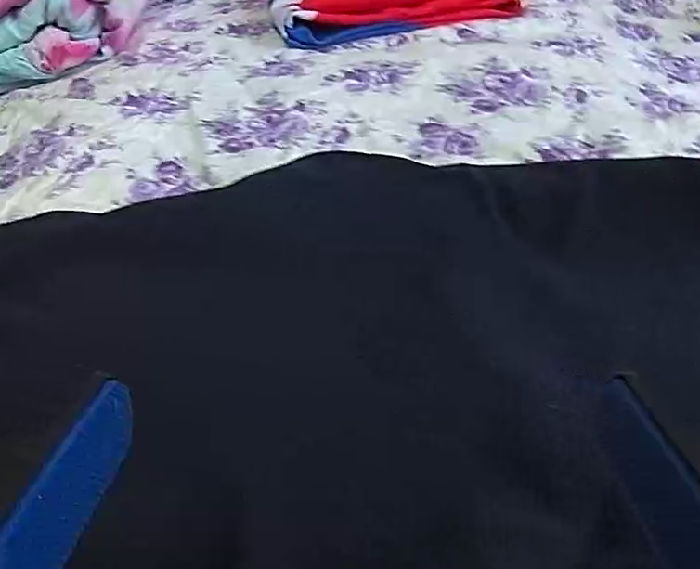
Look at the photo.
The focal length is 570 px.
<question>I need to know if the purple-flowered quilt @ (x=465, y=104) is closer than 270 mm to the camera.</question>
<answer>no</answer>
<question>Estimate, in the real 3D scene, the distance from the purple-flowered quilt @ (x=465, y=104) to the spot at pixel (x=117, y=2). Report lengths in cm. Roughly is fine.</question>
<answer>approx 31 cm</answer>
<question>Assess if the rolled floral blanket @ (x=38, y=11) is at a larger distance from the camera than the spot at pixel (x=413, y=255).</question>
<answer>yes</answer>
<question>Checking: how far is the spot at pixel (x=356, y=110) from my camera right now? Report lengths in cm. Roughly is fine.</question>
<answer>Estimated at 36 cm.</answer>
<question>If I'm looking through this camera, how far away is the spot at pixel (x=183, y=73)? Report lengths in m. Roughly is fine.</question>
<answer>Somewhere near 0.41 m.</answer>
